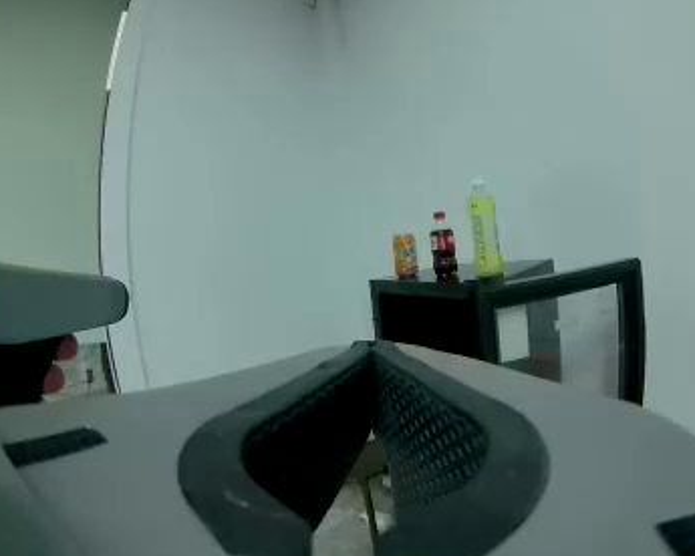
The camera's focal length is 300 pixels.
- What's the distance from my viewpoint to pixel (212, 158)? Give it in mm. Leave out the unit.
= 1178
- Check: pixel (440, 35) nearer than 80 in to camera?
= Yes.
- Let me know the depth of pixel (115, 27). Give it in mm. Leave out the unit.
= 947
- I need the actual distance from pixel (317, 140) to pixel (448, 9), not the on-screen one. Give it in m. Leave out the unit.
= 0.882
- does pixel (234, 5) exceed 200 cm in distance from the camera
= No.
